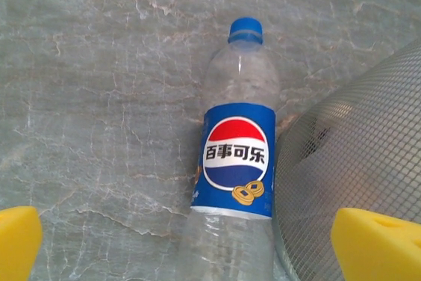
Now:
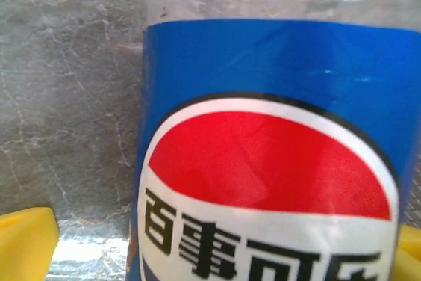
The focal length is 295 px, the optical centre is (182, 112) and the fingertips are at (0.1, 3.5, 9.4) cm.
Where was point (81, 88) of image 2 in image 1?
[171, 128]
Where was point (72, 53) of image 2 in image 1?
[170, 116]
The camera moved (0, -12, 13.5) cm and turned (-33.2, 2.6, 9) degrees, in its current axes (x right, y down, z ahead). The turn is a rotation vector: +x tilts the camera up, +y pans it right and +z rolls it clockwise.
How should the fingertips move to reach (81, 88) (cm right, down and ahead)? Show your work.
In image 1: (171, 128)
Lens distortion: small
With the camera's turn undone = (171, 128) rotated by (33.2, -2.6, -9) degrees = (142, -55)
Parallax in y = -55 - 88 = -143 px
Pixels from centre = -55 - 112 = -167 px
Depth = (focal length × move down - pixels from centre × move ahead) / parallax = (295 × (-12) - (-167) × 13.5) / (-143) = (-3540 - (-2254.5)) / (-143) = -1285.5 / (-143) = 9.0 cm
Right of the camera = (x - centre x) × depth / focal length = (81 - 182) × 9.0 / 295 = -3.1 cm
Down from the camera = (y - centre y) × depth / focal length = (88 - 112) × 9.0 / 295 = -0.7 cm
Offset = (right, down, depth) - fingertips = (-3.1, -0.7, 9.0) - (0.1, 3.5, 9.4) = (-3.2, -4.2, -0.4) cm
Is that point where the fingertips would close? no
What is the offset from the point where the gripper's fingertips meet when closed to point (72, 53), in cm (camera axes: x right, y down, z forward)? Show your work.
In image 1: (170, 116)
Lens distortion: small
With the camera's turn undone = (170, 116) rotated by (33.2, -2.6, -9) degrees = (138, -71)
Parallax in y = -71 - 53 = -124 px
Pixels from centre = -71 - 112 = -183 px
Depth = (focal length × move down - pixels from centre × move ahead) / parallax = (295 × (-12) - (-183) × 13.5) / (-124) = (-3540 - (-2470.5)) / (-124) = -1069.5 / (-124) = 8.6 cm
Right of the camera = (x - centre x) × depth / focal length = (72 - 182) × 8.6 / 295 = -3.2 cm
Down from the camera = (y - centre y) × depth / focal length = (53 - 112) × 8.6 / 295 = -1.7 cm
Offset = (right, down, depth) - fingertips = (-3.2, -1.7, 8.6) - (0.1, 3.5, 9.4) = (-3.3, -5.2, -0.8) cm
Is that point where the fingertips would close? no
